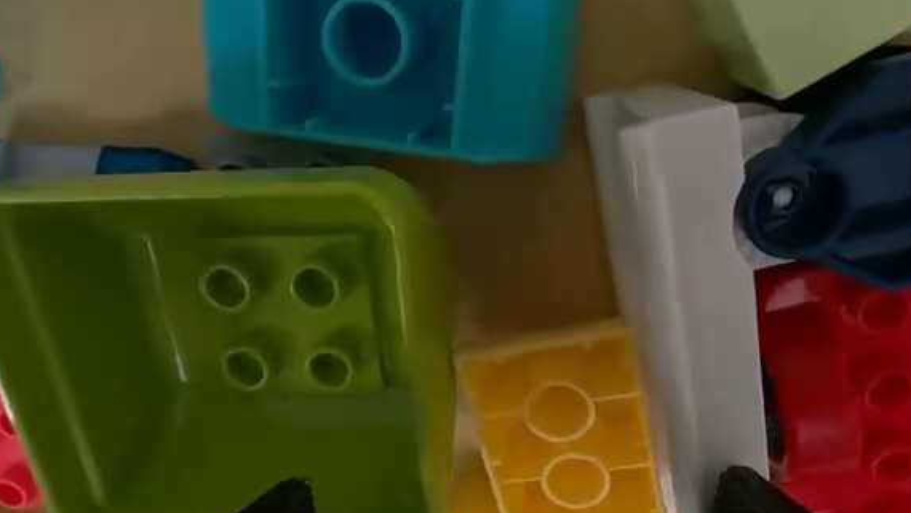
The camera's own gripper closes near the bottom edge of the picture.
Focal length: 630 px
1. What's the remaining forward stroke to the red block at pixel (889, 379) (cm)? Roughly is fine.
2 cm.
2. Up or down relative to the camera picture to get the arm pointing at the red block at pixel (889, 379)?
Up.
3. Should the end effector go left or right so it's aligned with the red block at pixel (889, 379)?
Right.
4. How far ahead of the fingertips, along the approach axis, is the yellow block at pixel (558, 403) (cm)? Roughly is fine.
2 cm.
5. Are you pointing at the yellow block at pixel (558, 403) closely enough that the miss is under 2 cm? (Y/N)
Y.
